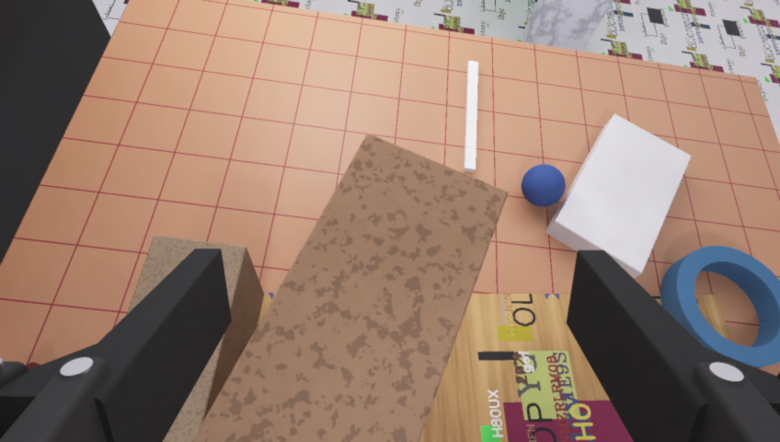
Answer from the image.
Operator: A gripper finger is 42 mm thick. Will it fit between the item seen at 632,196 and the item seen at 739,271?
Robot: No
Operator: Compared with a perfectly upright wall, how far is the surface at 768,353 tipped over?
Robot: 90°
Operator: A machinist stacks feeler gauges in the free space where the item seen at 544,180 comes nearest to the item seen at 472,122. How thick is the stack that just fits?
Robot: 45 mm
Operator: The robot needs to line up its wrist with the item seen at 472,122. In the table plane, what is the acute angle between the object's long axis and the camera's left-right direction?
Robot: 84°
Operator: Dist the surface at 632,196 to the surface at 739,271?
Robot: 114 mm
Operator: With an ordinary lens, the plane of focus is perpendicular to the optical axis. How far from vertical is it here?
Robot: 63°
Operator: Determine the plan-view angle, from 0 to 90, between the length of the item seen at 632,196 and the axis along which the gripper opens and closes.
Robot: 57°
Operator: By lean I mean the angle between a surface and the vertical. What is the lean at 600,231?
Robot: 90°
